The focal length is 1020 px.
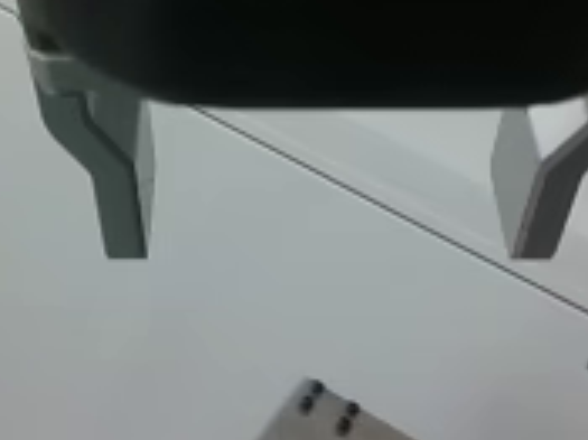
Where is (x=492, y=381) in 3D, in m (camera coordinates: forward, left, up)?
(1.216, -0.232, -0.189)

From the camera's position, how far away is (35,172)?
1.327m

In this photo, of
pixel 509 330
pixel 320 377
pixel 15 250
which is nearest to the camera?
pixel 509 330

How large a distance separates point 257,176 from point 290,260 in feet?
0.365

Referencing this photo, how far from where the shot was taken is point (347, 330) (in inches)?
49.34

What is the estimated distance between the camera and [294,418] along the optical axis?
721mm

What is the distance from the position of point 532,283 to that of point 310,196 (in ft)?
0.900

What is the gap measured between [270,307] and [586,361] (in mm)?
376

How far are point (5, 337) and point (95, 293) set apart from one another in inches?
6.34

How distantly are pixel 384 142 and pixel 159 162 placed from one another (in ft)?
1.038

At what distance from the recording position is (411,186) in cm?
125.0

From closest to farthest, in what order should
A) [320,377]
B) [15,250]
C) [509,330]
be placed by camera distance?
1. [509,330]
2. [320,377]
3. [15,250]

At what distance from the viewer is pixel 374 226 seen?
121.1 centimetres

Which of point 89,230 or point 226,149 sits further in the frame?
point 89,230

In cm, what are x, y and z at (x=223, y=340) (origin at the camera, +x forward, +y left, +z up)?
(130.5, 9.0, -15.4)

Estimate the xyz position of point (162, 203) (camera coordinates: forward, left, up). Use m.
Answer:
(1.284, 0.166, 0.021)

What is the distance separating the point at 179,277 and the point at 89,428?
0.876 feet

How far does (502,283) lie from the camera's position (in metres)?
1.185

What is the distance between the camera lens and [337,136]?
132.4cm

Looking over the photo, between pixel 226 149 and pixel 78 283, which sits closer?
pixel 226 149

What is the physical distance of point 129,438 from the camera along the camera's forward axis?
1381 millimetres

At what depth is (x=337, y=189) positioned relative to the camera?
1.215 meters

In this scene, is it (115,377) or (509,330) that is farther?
(115,377)
